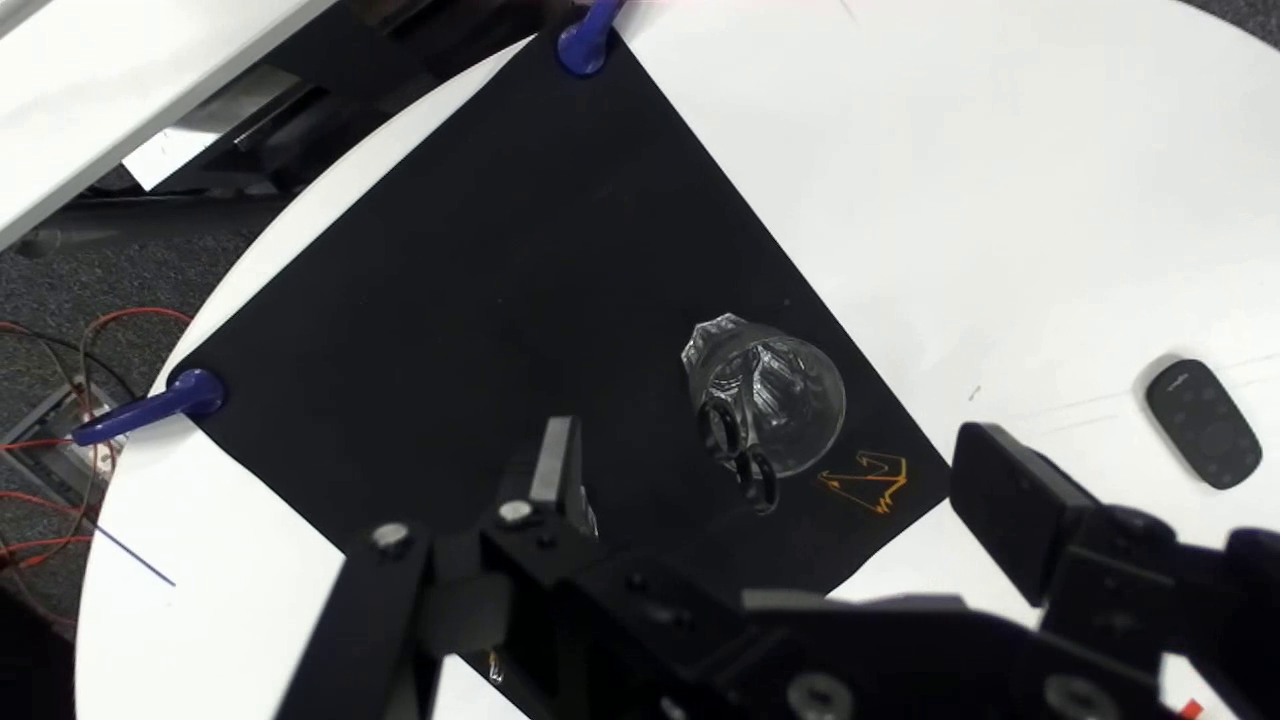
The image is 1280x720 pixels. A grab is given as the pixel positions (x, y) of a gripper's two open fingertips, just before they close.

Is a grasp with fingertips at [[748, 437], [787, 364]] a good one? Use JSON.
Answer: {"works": false, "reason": "too_narrow"}

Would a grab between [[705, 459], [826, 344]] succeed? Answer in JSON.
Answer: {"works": true}

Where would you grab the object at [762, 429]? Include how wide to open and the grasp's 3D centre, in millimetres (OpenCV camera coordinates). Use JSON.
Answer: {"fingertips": [[717, 467], [819, 336]], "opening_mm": 90, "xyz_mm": [74, 24, 371]}

